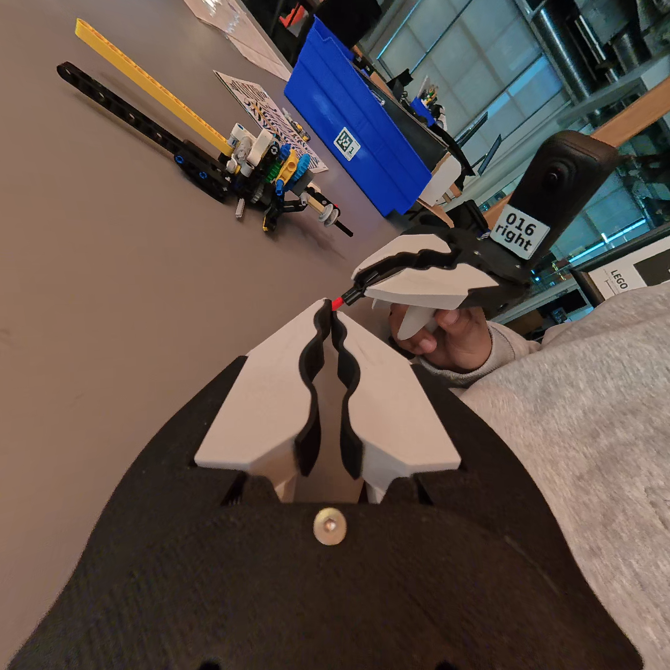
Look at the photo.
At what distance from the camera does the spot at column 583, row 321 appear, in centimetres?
28.3 centimetres
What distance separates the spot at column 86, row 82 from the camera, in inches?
6.5 inches
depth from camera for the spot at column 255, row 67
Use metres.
0.437 metres
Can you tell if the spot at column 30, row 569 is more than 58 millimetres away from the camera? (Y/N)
Y
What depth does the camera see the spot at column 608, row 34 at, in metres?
3.398 metres
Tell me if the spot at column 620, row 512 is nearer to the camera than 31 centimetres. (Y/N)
Y
